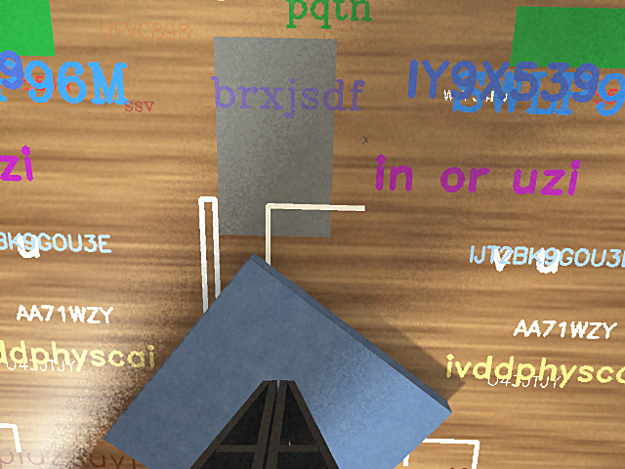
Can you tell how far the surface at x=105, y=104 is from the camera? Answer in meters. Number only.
0.156
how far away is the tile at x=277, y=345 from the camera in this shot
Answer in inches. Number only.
6.7
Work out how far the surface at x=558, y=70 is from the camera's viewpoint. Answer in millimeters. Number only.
150
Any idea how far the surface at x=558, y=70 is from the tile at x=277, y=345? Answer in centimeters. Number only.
13.3
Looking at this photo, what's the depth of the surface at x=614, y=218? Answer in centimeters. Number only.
16.2
